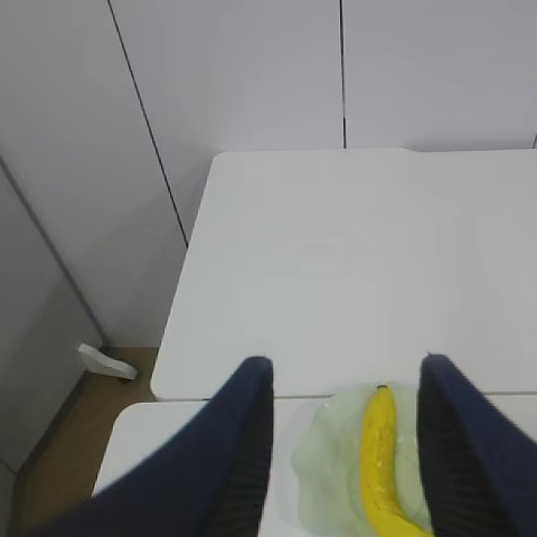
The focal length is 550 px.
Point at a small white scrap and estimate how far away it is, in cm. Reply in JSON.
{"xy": [105, 361], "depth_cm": 161.7}
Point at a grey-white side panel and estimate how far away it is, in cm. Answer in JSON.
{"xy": [33, 291], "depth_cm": 138.2}
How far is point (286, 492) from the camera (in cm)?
65.9
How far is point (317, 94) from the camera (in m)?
1.078
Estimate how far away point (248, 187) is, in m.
1.086
